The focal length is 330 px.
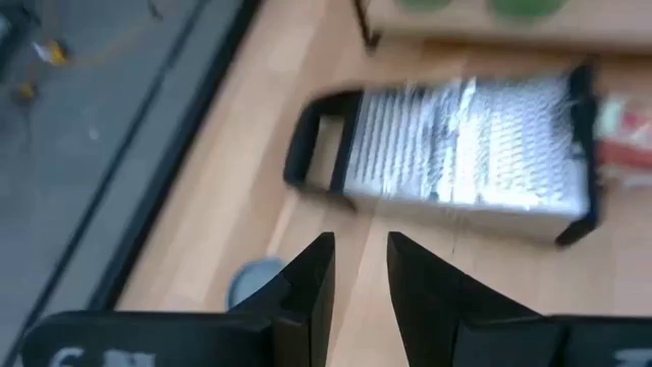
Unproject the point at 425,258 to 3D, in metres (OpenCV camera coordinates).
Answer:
(0.024, 0.018, 0.084)

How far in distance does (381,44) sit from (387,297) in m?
0.286

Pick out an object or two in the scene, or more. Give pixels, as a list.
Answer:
- blue-topped can [253, 283]

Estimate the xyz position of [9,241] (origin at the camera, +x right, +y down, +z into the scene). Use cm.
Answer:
(-135.6, 23.0, 138.8)

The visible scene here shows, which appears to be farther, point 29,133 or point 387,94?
point 29,133

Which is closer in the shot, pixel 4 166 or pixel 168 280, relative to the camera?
pixel 168 280

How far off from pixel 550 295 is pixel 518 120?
137 mm

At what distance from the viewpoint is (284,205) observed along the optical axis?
1.134 ft

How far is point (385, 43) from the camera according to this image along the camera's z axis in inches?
15.39

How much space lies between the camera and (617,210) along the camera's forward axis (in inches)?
10.32

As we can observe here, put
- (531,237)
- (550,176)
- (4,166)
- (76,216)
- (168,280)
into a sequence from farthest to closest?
1. (4,166)
2. (76,216)
3. (168,280)
4. (531,237)
5. (550,176)

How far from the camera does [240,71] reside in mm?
438

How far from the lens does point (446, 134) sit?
0.845 feet

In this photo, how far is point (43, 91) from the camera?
5.577 ft

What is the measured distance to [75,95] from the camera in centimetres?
161.4

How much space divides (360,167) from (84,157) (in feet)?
5.238

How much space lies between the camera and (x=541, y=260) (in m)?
0.264

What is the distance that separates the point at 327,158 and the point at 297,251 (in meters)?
0.102
